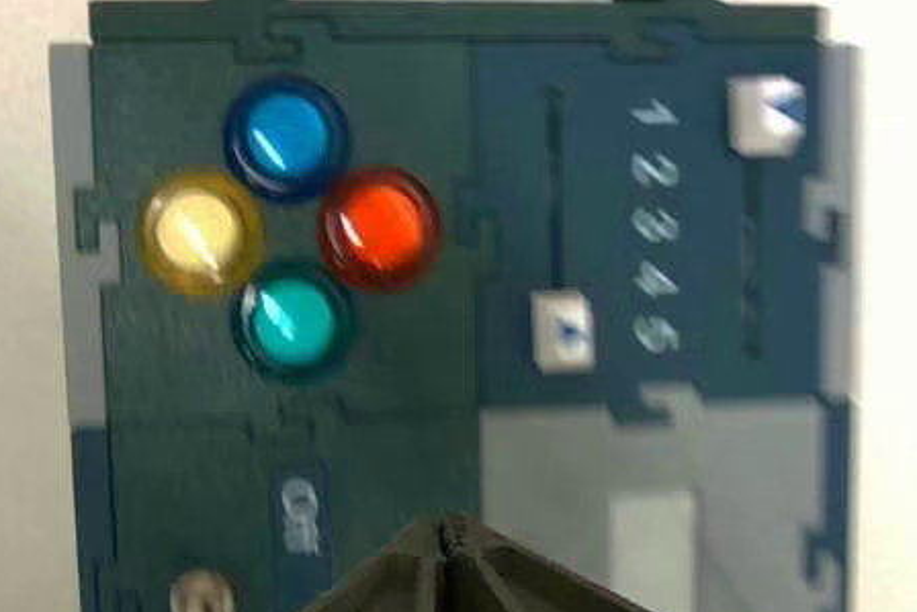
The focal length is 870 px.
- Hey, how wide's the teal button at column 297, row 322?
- 22 millimeters
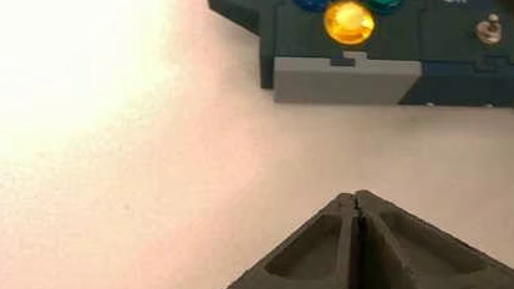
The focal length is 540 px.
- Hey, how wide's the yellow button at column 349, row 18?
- 33 millimeters
